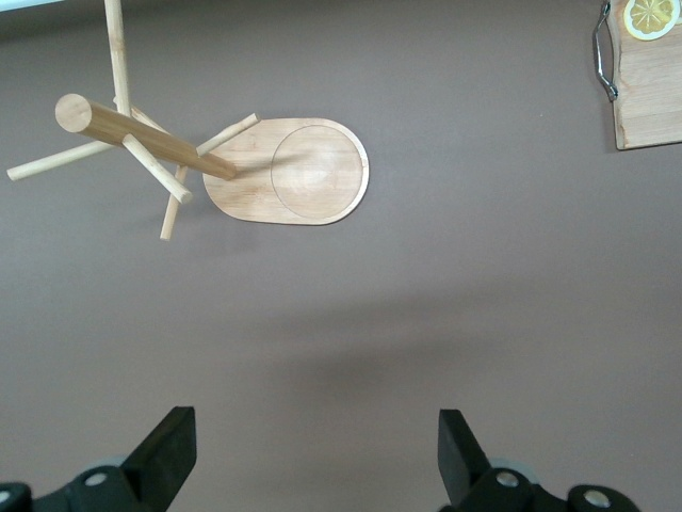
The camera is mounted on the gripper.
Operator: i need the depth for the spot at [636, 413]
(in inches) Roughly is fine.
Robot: about 21in
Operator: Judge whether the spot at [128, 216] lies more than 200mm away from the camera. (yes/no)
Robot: yes
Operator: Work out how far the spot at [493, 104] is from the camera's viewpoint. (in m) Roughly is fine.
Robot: about 0.52m
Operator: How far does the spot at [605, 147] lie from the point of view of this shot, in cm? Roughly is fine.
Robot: about 52cm
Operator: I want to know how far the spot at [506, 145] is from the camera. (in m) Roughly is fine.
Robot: about 0.52m
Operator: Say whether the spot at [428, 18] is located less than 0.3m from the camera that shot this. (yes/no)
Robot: no
